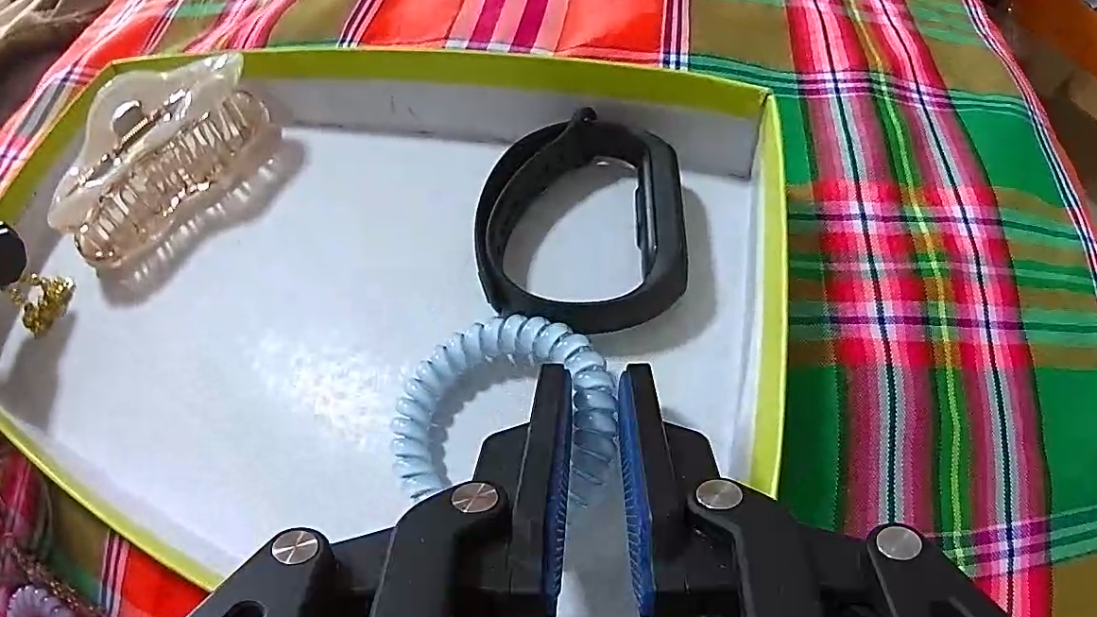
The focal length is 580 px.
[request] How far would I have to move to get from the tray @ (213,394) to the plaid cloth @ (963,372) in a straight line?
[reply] about 20.5 centimetres
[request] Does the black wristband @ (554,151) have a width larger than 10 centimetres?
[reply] no
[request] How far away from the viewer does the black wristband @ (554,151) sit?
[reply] about 16.2 centimetres
